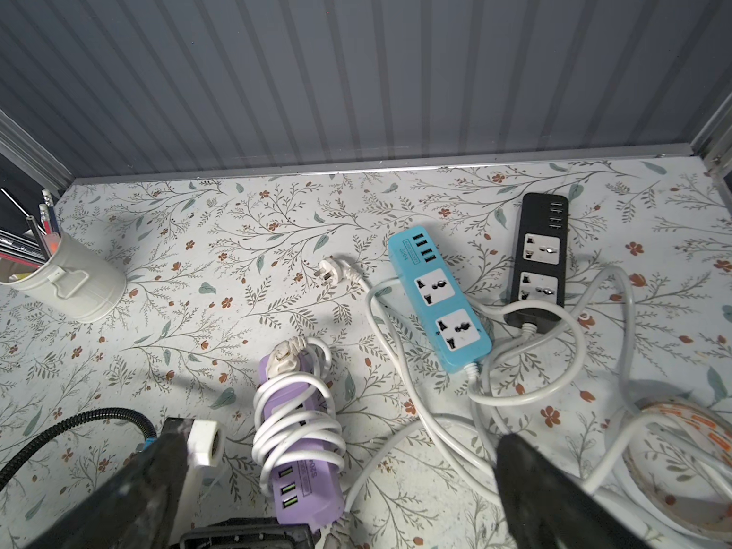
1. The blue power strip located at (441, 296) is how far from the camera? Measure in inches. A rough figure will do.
The camera is 14 inches from the blue power strip located at (441, 296).
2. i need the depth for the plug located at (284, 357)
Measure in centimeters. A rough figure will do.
The depth is 31 centimeters.
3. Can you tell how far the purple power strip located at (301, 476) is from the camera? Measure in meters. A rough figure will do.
The camera is 0.26 meters from the purple power strip located at (301, 476).
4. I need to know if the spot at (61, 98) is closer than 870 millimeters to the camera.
Yep
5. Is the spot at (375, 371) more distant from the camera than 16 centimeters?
Yep
